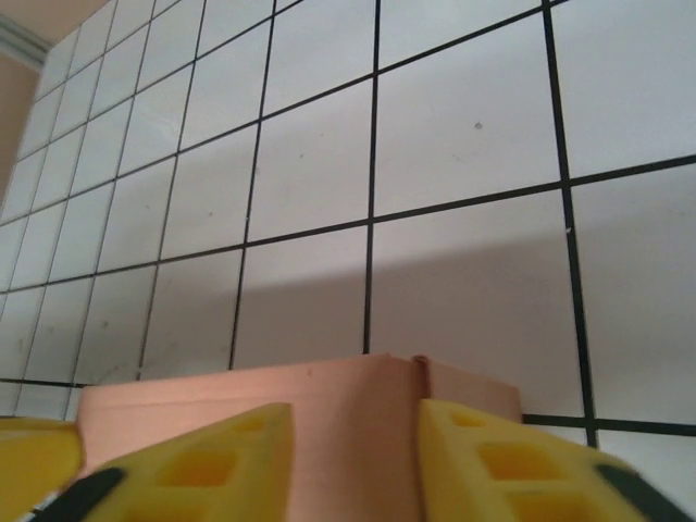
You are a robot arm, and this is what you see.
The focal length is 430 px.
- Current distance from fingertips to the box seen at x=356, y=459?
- 1.1 centimeters
